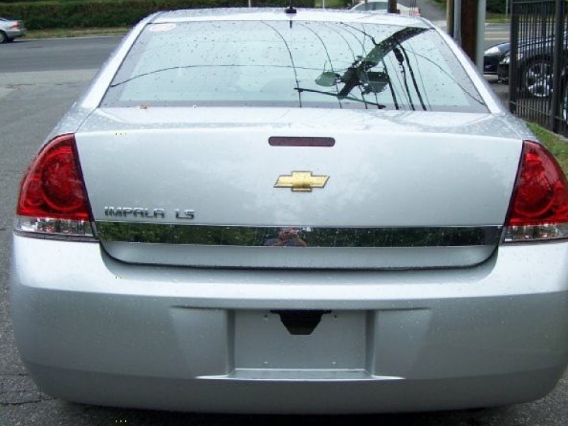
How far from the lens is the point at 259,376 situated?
2.39 meters

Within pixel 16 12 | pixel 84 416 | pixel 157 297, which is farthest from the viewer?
pixel 16 12

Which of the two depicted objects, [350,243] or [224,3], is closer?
[350,243]

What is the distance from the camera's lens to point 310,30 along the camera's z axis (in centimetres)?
348

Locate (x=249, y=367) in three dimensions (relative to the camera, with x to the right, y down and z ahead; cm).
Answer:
(-11, 47, 240)

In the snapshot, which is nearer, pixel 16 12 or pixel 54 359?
pixel 54 359

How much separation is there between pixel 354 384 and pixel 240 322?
40 cm

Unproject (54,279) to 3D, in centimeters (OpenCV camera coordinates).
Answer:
(-71, 20, 245)

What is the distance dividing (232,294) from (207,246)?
6.9 inches

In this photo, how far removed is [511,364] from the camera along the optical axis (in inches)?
96.1

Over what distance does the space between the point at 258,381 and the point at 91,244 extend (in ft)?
2.21

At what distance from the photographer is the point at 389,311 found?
2353 mm

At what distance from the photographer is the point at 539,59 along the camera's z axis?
10712 mm

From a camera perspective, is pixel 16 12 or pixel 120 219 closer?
pixel 120 219

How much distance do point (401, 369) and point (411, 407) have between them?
17cm

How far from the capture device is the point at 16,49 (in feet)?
110

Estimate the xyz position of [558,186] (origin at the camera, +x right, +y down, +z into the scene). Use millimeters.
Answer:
(907, -88, 2575)

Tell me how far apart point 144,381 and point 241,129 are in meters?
0.84

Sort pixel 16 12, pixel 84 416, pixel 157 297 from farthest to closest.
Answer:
1. pixel 16 12
2. pixel 84 416
3. pixel 157 297

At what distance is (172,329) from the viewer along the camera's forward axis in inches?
93.1

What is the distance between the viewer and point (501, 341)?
240cm

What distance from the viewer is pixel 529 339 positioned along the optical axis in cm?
243

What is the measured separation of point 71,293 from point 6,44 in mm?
38869
